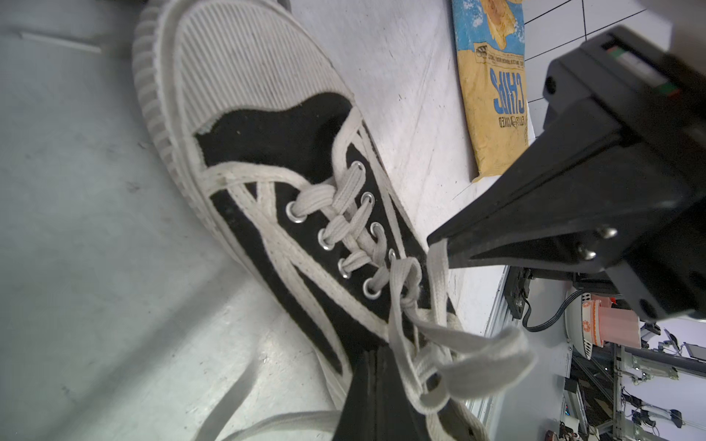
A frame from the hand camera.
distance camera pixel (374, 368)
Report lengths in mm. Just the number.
79
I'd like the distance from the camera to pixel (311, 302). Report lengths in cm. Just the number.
9.4
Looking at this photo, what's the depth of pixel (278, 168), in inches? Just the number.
3.7
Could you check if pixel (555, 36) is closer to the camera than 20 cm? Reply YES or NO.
NO.
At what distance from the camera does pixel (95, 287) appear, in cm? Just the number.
8.6
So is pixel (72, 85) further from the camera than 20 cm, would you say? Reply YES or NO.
NO.
